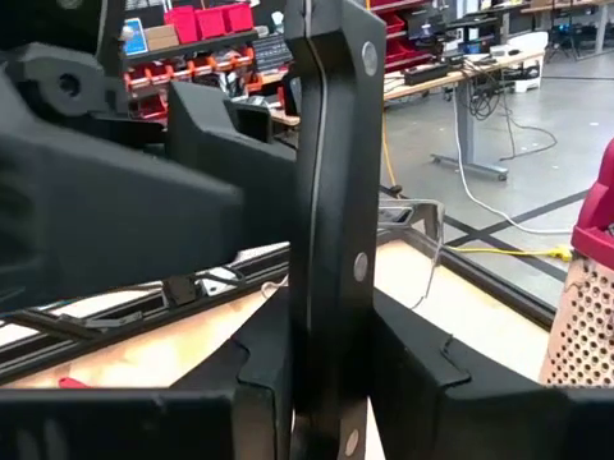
Point (550,225) to point (56,261), how far? (in inches) Leave out the unit.
106.9
Let me know the depth of point (155,423). (in inches) Leave out the unit.
1.4
What's the distance between point (328,424) and point (399,86)? (in inches) Leave out the unit.
103.8
Work out how far point (550,225) is from the camera's viewpoint. (in inches) Leave out the unit.
94.1
In terms of distance to the camera, which is greater: point (328,424) or point (165,406)?
point (328,424)
Point (287,249) is how far from the camera? (in inches) Leave out the unit.
27.9
